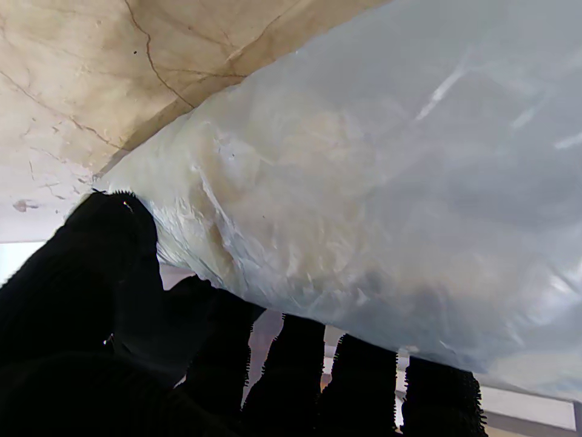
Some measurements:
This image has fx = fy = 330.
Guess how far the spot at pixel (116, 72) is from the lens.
Looks like 12.8 centimetres.
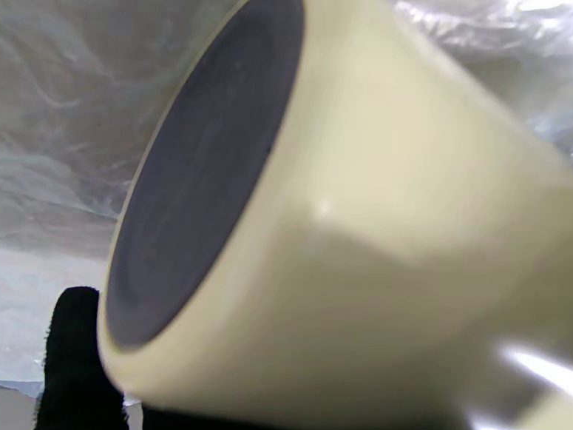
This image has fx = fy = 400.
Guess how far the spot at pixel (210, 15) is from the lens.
Looks like 8.3 centimetres.
